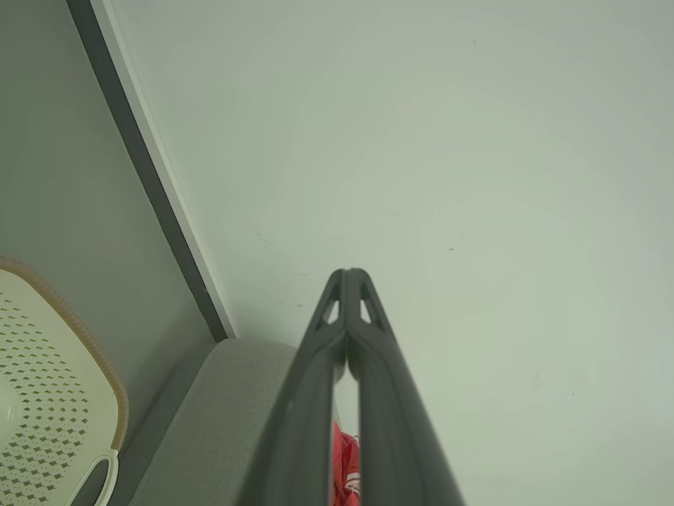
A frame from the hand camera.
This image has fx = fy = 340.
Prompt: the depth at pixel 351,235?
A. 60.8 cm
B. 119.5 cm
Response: A.

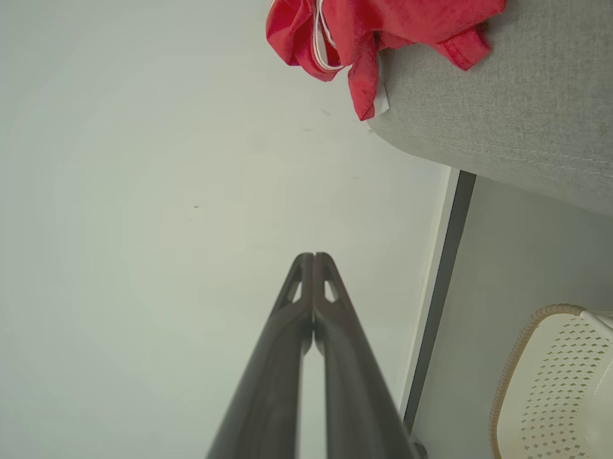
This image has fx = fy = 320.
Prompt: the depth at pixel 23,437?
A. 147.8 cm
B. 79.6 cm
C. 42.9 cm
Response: B.

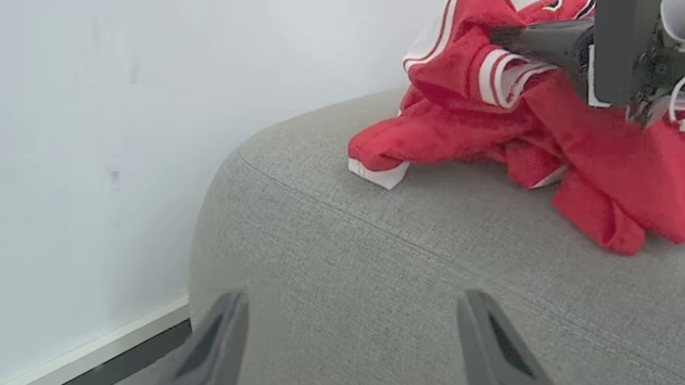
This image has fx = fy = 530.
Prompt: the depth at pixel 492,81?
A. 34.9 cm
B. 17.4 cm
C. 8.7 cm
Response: A.

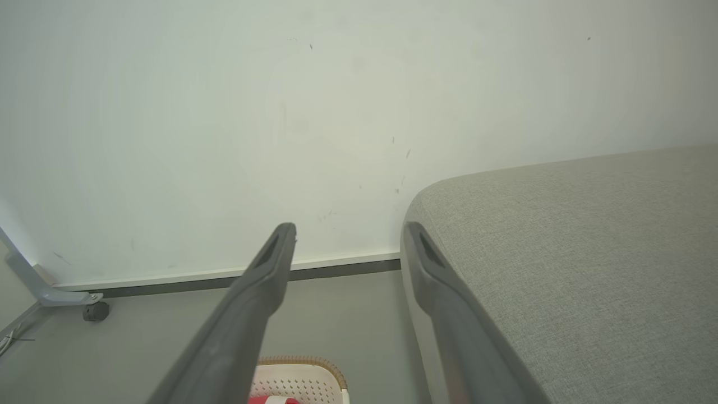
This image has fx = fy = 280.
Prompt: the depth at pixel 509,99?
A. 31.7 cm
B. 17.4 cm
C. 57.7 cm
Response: C.

